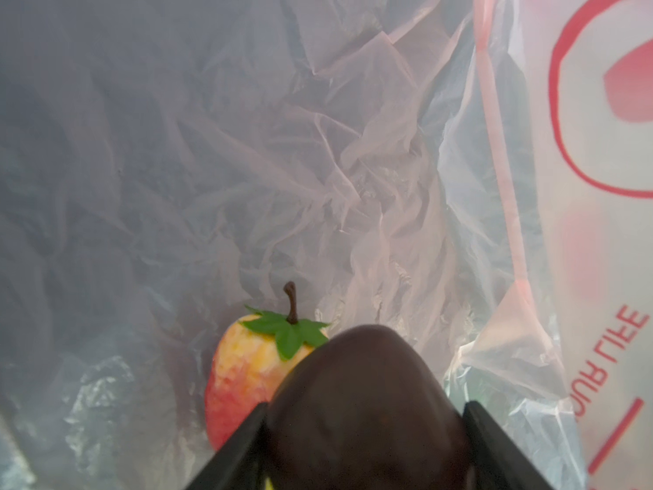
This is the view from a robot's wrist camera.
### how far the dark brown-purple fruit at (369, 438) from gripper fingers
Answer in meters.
About 0.021 meters from the dark brown-purple fruit at (369, 438).

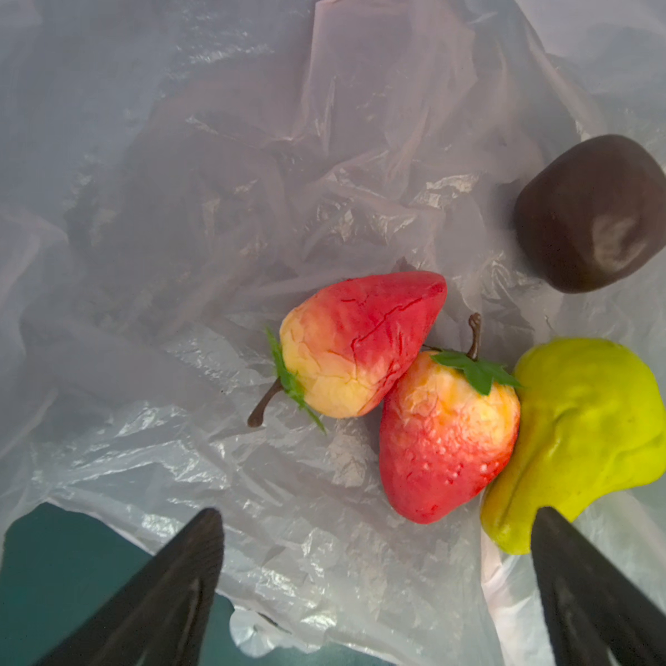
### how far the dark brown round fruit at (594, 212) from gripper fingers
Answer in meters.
About 0.142 meters from the dark brown round fruit at (594, 212).

